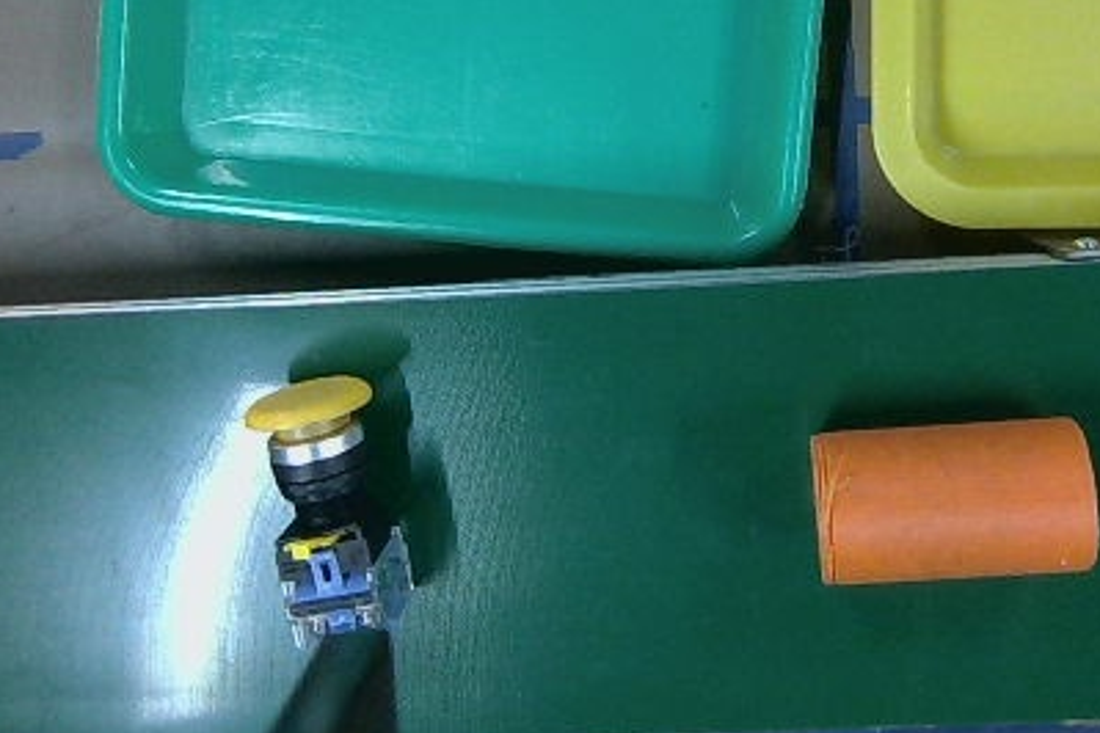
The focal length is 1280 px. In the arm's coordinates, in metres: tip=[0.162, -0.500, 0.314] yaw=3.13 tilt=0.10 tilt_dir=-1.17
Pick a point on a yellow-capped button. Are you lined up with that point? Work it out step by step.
Yellow-capped button: at (318, 403)
Spot straight below the gripper: (754, 356)
Offset right in the picture ≈ -0.135 m
Offset up in the picture ≈ -0.010 m
Picture right, in the arm's axes = (cos(yaw), sin(yaw)) = (cos(3.13), sin(3.13)) = (-1.000, 0.012)
Picture up, in the arm's axes = (-sin(yaw), cos(yaw)) = (-0.012, -1.000)
Move = offset right · picture right + offset up · picture up = -0.135 · (-1.000, 0.012) + (-0.010) · (-0.012, -1.000) = (0.135, 0.008) m
Goal = tip + move = (0.162, -0.500) + (0.135, 0.008) = (0.297, -0.492) m
Length of the move = √(0.135² + 0.008²) = 0.135 m
Lined up (within 0.02 m)? 0.135 ≥ 0.02, so no
